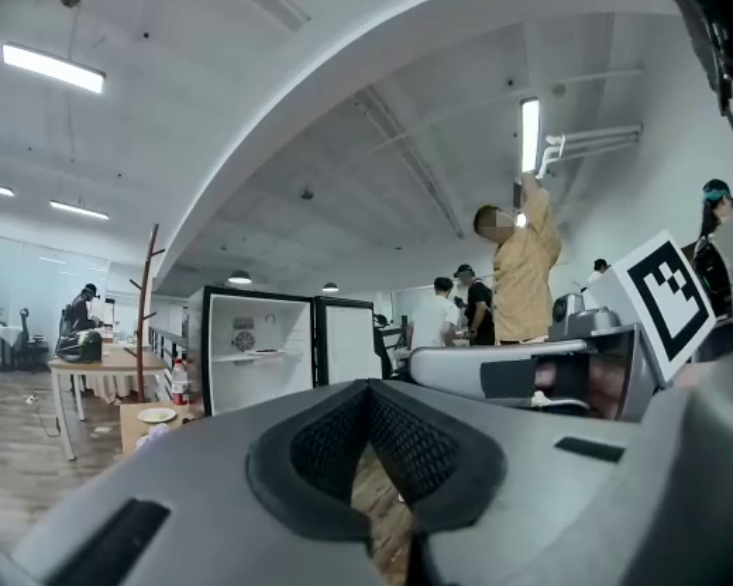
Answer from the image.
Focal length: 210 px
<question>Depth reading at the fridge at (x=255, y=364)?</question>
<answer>Approximately 2.6 ft</answer>
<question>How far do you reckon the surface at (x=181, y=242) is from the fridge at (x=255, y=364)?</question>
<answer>Approximately 7.7 ft</answer>
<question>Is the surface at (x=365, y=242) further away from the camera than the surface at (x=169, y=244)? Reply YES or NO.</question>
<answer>YES</answer>
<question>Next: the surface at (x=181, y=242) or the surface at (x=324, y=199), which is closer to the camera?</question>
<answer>The surface at (x=181, y=242)</answer>
